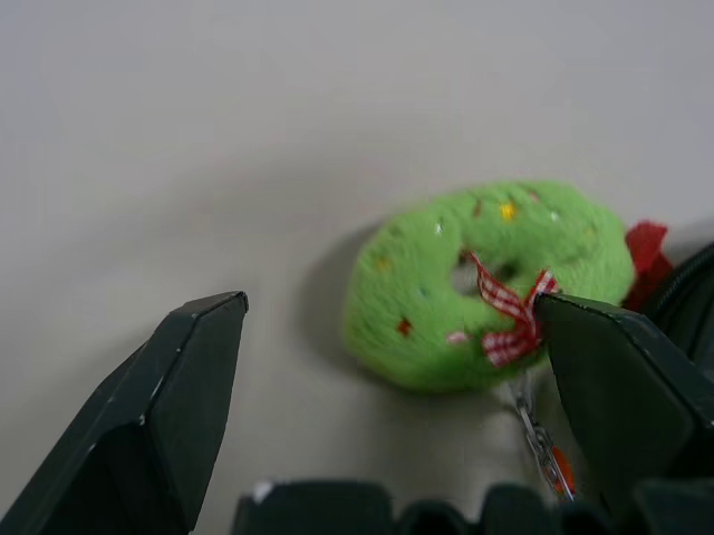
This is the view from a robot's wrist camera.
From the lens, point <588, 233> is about 12 centimeters away.
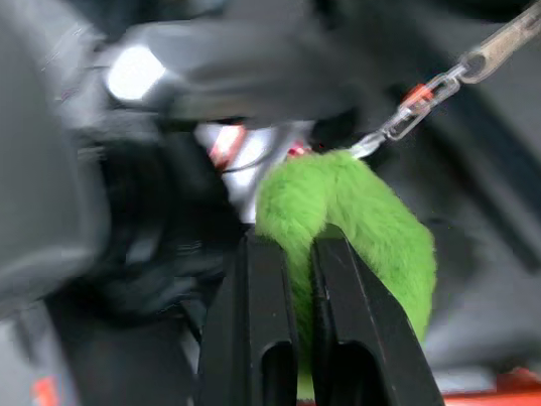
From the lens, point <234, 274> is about 8 centimeters away.
